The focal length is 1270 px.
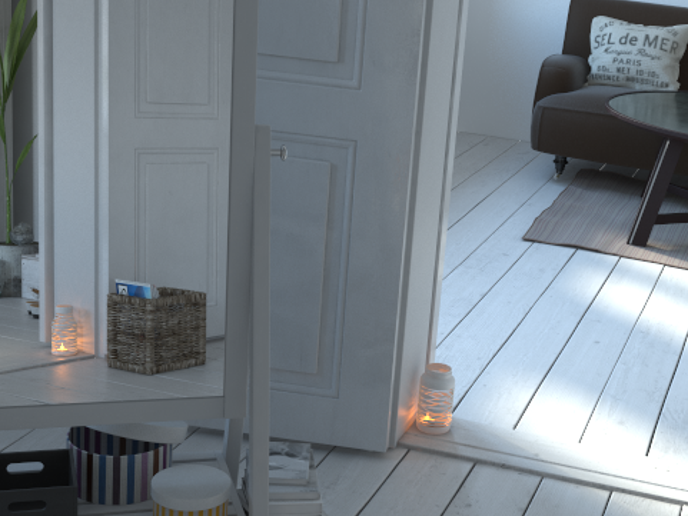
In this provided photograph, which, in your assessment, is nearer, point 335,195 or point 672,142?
point 335,195

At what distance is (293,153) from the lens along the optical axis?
2.89 metres

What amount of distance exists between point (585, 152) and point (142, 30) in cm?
389

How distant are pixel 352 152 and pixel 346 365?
511mm

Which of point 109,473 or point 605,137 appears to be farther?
point 605,137

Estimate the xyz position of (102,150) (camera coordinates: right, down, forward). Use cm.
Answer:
(-41, -18, 223)

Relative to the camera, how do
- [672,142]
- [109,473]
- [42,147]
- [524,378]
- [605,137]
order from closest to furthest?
1. [42,147]
2. [109,473]
3. [524,378]
4. [672,142]
5. [605,137]

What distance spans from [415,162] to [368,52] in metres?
0.29

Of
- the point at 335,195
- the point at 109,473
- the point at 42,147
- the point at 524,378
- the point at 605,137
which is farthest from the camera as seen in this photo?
the point at 605,137

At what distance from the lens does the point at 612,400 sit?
3.48 meters

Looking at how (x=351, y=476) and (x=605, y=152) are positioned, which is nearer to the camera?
(x=351, y=476)

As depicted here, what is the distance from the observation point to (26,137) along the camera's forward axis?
7.20 feet

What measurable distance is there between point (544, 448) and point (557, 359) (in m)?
0.70

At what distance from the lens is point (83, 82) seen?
220cm

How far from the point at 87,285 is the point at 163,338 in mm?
165

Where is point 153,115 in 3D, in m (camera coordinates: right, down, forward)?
(-0.33, -0.25, 2.24)

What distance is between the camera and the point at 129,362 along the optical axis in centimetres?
232

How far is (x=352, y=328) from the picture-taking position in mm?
2974

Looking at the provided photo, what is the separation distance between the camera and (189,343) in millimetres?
2340

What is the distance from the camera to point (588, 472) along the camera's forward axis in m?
3.02

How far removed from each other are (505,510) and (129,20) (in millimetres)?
1376

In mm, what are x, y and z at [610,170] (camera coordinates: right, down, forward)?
(1350, -444, 6347)

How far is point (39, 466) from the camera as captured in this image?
2554 mm
